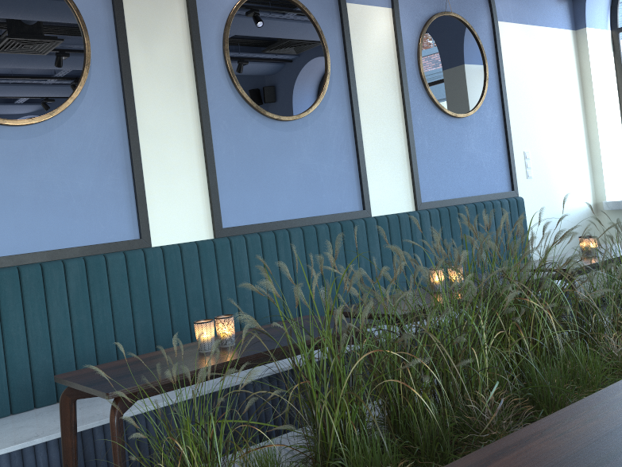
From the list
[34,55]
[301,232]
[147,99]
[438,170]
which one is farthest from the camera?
[438,170]

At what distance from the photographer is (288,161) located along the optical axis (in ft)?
15.0

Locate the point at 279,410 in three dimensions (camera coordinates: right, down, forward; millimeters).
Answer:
(-168, 928, 3724)

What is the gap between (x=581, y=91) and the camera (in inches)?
272

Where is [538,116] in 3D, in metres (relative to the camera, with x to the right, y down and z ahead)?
(2.07, -1.06, 6.42)

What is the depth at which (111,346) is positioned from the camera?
366cm

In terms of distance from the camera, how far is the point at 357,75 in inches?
197

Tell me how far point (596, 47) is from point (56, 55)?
17.6 feet

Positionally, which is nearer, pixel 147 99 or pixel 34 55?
pixel 34 55

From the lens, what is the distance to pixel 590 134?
693 cm

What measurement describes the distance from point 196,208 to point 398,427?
2.32 metres

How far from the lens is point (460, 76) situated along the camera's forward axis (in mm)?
5717

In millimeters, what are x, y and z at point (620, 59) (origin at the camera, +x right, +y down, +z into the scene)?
(3091, -1743, 7096)

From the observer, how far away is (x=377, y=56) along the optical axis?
514 centimetres

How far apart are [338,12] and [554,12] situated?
9.19ft

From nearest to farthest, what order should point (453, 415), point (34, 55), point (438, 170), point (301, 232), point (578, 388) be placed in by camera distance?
1. point (453, 415)
2. point (578, 388)
3. point (34, 55)
4. point (301, 232)
5. point (438, 170)

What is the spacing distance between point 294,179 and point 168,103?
0.99 meters

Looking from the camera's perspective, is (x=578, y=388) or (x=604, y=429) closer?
(x=604, y=429)

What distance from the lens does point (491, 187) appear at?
5.92 m

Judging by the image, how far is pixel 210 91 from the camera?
13.8ft

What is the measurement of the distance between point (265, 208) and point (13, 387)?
1.80 meters

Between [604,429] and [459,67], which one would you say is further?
[459,67]

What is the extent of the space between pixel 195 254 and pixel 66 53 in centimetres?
129
